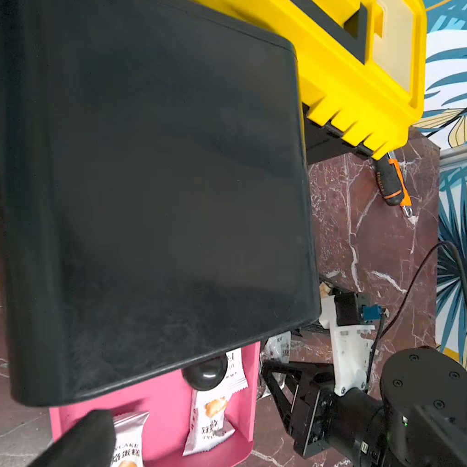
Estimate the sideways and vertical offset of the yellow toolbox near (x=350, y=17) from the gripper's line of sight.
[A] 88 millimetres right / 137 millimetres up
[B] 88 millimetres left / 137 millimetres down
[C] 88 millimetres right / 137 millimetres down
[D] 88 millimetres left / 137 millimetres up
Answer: A
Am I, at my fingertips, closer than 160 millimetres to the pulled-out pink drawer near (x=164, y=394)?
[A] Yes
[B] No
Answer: B
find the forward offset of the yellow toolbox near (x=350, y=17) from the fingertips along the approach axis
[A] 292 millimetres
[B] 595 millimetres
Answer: A
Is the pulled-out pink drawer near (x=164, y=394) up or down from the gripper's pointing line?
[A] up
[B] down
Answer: B
